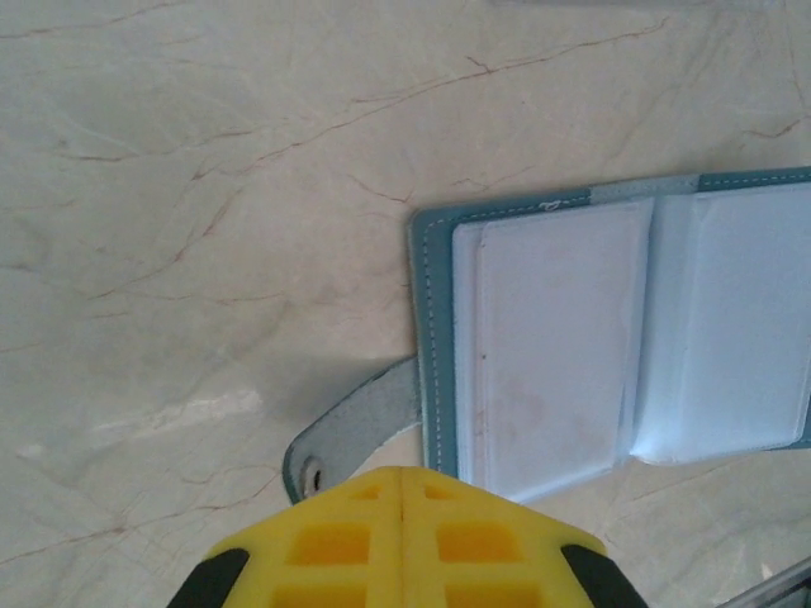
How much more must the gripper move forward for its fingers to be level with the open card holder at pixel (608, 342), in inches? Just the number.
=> 2.6
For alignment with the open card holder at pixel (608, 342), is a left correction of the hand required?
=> No
